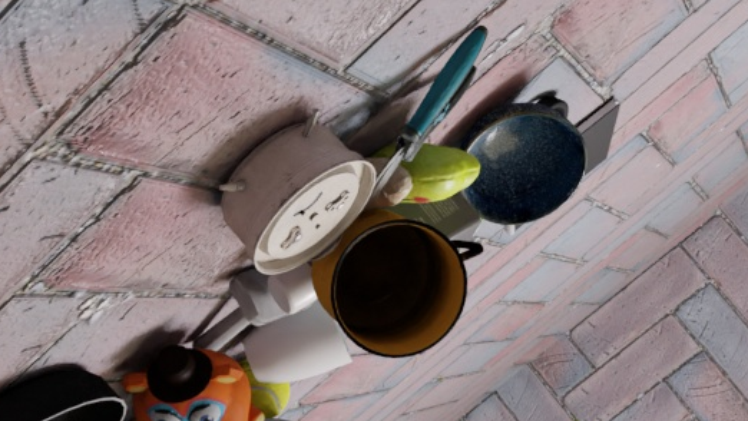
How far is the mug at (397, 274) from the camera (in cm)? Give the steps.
Opposite edges: (313, 261), (460, 315)
True span parallel to the image plane ≈ 11.7 cm
Span in pixels = sqrt((460 - 313)^2 + (315 - 261)^2) = 157 px
Focal length ≈ 1310 px
Distance from the camera = focal length * true span / span in pixels = 1310 * 11.7 / 157 = 97.6 cm
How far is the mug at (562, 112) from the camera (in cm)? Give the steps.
Opposite edges: (542, 92), (583, 175)
True span parallel to the image plane ≈ 8.7 cm
Span in pixels = sqrt((583 - 542)^2 + (175 - 92)^2) = 93 px
Distance from the camera = focal length * true span / span in pixels = 1310 * 8.7 / 93 = 122.5 cm
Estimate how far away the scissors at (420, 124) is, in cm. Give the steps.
Opposite edges: (487, 29), (367, 200)
True span parallel to the image plane ≈ 15.0 cm
Span in pixels = sqrt((487 - 367)^2 + (200 - 29)^2) = 209 px
Distance from the camera = focal length * true span / span in pixels = 1310 * 15.0 / 209 = 94.0 cm
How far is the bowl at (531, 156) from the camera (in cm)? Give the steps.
Opposite edges: (465, 149), (585, 149)
True span parallel to the image plane ≈ 10.6 cm
Span in pixels = 585 - 465 = 120 px
Distance from the camera = focal length * true span / span in pixels = 1310 * 10.6 / 120 = 115.7 cm
